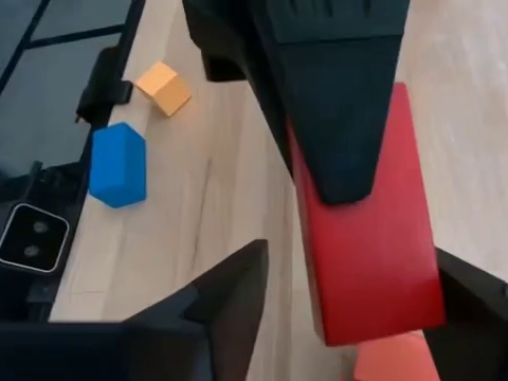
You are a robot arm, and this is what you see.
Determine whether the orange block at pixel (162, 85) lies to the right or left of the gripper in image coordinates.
Left
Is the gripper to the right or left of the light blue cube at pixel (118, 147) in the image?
Right
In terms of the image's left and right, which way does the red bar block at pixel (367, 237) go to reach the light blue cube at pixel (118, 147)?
Left
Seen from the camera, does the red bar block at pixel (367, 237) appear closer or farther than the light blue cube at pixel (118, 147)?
Closer
